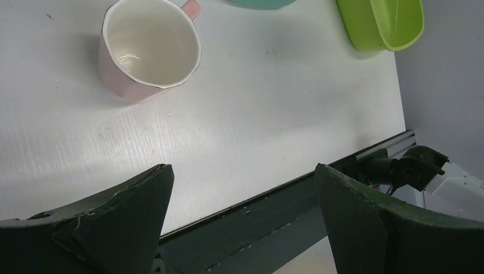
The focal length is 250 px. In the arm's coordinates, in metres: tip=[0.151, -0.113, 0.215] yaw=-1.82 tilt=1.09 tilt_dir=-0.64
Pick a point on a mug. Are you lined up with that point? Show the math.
Mug: at (149, 48)
Where the gripper would land, going straight down: (150, 164)
Gap right in the picture: about -0.015 m
Gap up in the picture: about 0.135 m
Picture right, in the arm's axes = (cos(yaw), sin(yaw)) = (cos(-1.82), sin(-1.82)) = (-0.247, -0.969)
Picture up, in the arm's axes = (-sin(yaw), cos(yaw)) = (0.969, -0.247)
Move = gap right * picture right + gap up * picture up = -0.015 * (-0.247, -0.969) + 0.135 * (0.969, -0.247) = (0.135, -0.019) m
Target = tip + move = (0.151, -0.113) + (0.135, -0.019) = (0.286, -0.132) m
Distance to move = sqrt(0.135^2 + (-0.019)^2) = 0.136 m
Lined up (within 0.02 m)? 0.136 >= 0.02, so no
